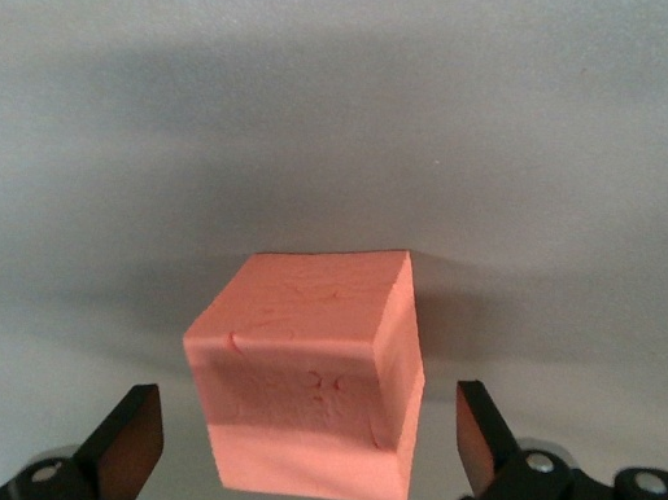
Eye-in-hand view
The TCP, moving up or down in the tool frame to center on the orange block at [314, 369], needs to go 0.8 in up.
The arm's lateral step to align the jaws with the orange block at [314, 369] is 0.1 in to the right.
